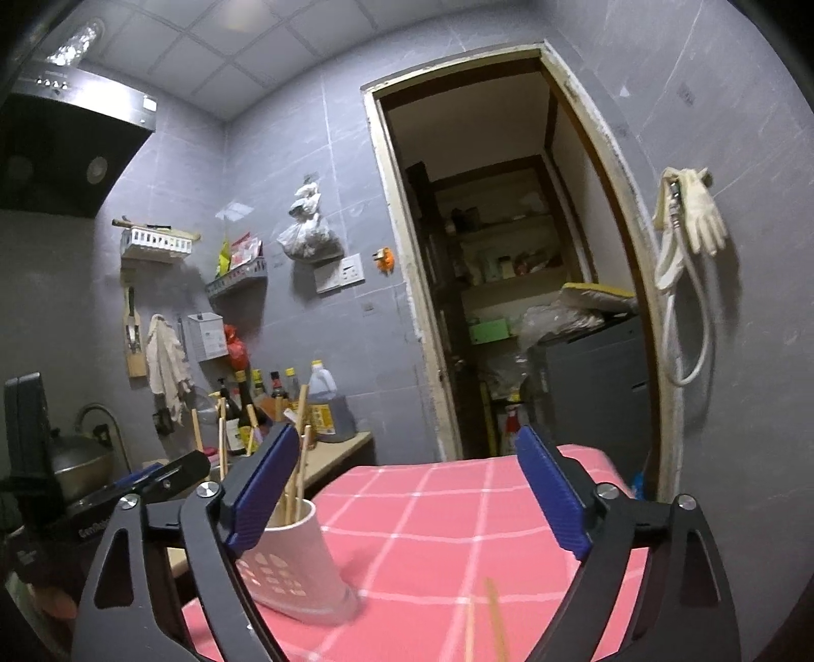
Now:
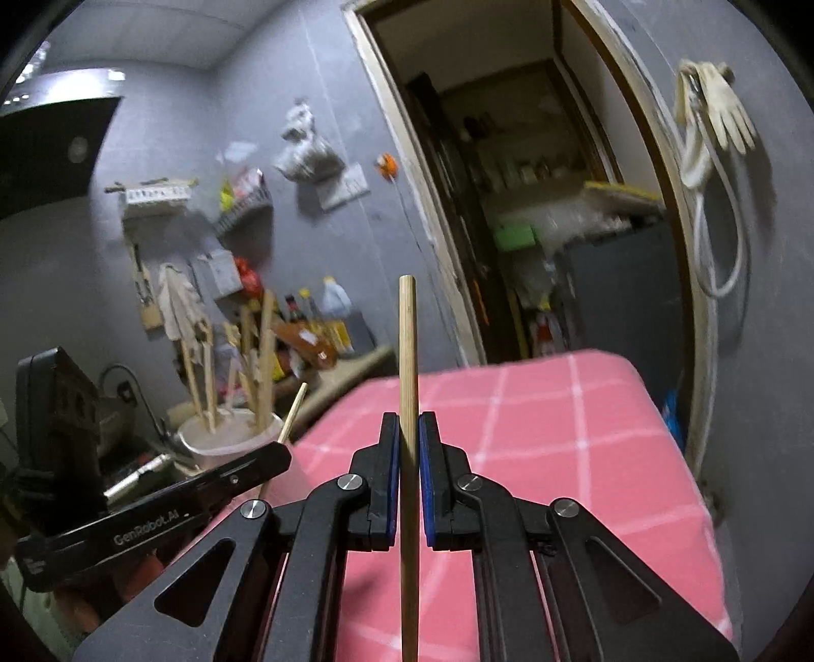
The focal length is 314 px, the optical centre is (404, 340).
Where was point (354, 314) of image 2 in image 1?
[338, 400]
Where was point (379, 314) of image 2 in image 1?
[363, 403]
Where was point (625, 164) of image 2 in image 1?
[601, 262]
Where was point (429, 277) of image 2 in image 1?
[414, 371]
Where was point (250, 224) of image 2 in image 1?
[243, 292]
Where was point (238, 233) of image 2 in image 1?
[230, 299]
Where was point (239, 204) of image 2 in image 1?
[236, 271]
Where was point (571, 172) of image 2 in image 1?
[548, 268]
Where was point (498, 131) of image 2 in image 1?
[482, 225]
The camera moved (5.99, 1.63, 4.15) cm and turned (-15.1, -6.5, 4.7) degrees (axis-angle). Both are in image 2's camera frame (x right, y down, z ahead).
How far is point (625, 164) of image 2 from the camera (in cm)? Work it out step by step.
In image 1: (601, 262)
Lens distortion: too large to triangulate
Estimated depth: about 112.8 cm
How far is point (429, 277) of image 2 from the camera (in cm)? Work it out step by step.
In image 1: (414, 371)
Lens distortion: small
Corrected for the turn = (414, 371) rotated by (15.1, 6.5, -4.7) degrees = (449, 285)
Parallax in x = 449 - 429 = 20 px
Pixels from centre = 449 - 404 = 45 px
Depth = (focal length * move right - pixels from centre * move ahead) / parallax = (314 * 5.99 - 45 * 4.15) / 20 = (1880.86 - 186.75) / 20 = 1694.11 / 20 = 84.7 cm
